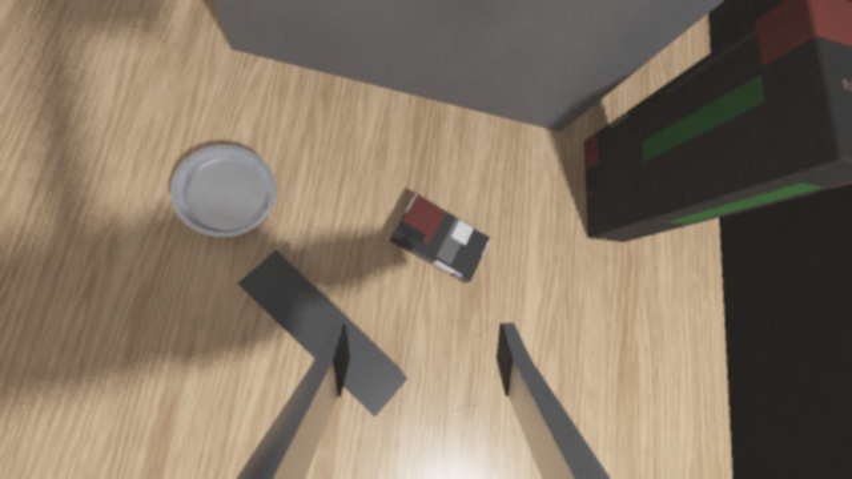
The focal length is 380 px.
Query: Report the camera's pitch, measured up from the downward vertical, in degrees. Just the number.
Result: 18
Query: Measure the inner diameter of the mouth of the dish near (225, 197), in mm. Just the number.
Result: 47
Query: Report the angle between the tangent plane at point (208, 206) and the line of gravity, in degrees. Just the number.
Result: 90
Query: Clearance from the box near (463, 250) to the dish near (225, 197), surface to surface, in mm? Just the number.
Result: 68
